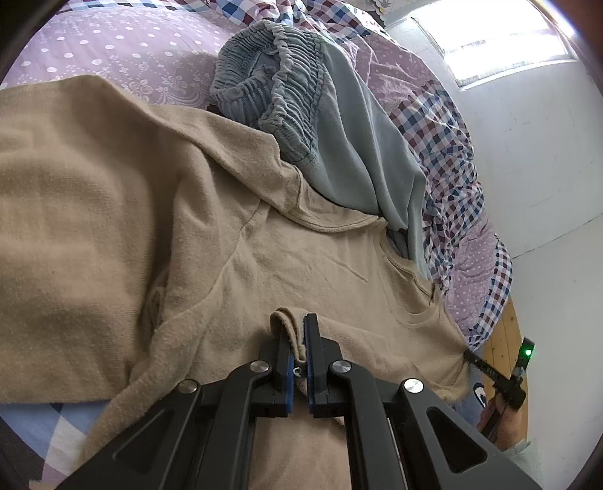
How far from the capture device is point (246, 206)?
127 mm

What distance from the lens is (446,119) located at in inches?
19.60

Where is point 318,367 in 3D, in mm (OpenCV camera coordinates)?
(8, 39, 79)

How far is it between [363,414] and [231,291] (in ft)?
0.251

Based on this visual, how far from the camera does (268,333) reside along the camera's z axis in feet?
0.378

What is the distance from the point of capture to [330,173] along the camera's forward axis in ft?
0.688

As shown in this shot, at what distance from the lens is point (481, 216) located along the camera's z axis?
2.364 feet

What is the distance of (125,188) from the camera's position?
0.076 m

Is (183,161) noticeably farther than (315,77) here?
No

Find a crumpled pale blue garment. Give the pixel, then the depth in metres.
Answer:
(339, 124), 0.186 metres

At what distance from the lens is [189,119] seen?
9.4 centimetres

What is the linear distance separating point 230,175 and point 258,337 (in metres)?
0.086

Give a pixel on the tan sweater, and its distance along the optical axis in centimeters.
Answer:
(112, 210), 6.8 centimeters

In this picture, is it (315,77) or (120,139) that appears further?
(315,77)

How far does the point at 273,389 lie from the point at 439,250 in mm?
683

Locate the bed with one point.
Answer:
(112, 49)

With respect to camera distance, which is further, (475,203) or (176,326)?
(475,203)

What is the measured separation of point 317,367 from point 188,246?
64 mm

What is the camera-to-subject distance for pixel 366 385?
0.068 m

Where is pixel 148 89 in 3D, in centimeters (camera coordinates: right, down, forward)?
(-10.4, -12.0, 10.3)
